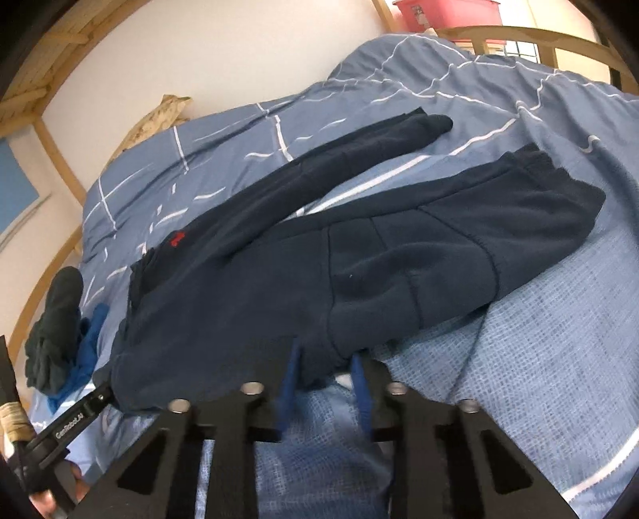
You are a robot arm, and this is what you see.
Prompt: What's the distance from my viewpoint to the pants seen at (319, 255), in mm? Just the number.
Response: 174

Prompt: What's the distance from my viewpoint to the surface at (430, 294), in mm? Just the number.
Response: 107

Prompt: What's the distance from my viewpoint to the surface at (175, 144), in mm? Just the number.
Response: 643

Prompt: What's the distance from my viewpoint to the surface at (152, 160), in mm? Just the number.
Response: 617

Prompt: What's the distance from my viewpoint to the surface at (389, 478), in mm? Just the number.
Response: 73

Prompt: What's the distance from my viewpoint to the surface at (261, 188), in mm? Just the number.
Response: 306

